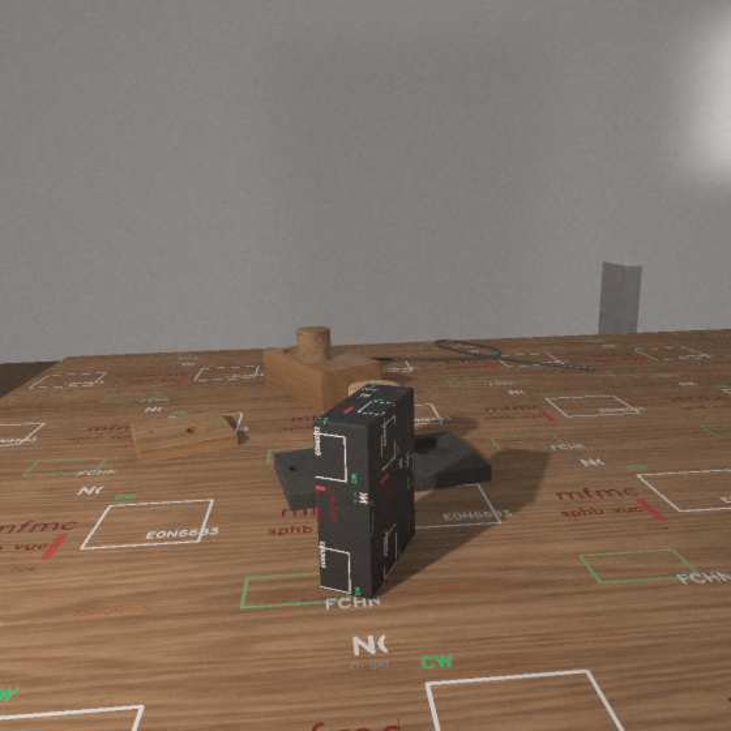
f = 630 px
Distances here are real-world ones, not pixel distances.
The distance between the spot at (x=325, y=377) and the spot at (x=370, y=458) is 10.9in.
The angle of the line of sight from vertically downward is 76 deg.
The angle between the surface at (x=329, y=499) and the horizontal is 90 deg.
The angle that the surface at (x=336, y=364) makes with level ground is 4 deg.
